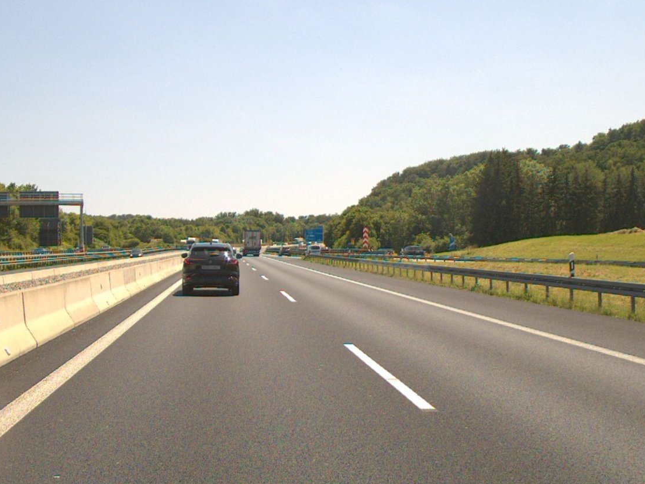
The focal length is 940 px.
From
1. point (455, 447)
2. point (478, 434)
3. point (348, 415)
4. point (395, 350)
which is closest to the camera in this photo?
point (455, 447)

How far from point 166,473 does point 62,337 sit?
30.9 feet

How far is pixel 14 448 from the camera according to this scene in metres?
6.88

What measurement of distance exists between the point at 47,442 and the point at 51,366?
4.89 metres

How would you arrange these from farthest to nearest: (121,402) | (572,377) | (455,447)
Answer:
(572,377) > (121,402) > (455,447)

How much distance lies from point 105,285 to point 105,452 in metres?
16.0

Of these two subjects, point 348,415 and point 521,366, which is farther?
point 521,366

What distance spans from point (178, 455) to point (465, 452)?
2150mm

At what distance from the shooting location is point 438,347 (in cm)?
1459

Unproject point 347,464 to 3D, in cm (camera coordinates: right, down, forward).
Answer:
(17, 149, 667)

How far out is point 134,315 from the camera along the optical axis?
65.5ft

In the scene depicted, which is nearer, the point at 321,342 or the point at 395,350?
the point at 395,350

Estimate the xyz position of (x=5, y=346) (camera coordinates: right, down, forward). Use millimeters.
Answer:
(-4100, 1289, 11950)

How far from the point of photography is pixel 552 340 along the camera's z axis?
16108mm

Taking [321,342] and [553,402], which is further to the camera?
[321,342]

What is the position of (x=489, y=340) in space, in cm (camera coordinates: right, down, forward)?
(272, 154, 1570)

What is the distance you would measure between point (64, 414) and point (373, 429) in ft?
9.17

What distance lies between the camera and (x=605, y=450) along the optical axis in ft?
24.0

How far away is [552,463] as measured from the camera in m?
6.82

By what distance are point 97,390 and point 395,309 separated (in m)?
13.9

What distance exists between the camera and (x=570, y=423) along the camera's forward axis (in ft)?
27.6

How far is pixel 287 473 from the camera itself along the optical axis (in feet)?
20.7

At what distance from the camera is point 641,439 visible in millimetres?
7903
